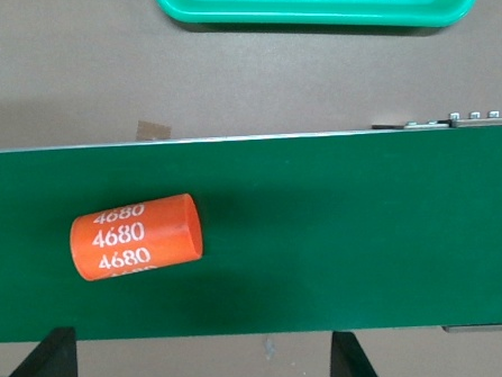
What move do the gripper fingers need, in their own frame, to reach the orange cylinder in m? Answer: left: 0.043; up: 0.016; forward: 0.107
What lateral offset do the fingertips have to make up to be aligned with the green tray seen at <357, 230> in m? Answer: right: 0.101
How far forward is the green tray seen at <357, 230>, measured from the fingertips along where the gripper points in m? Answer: 0.156
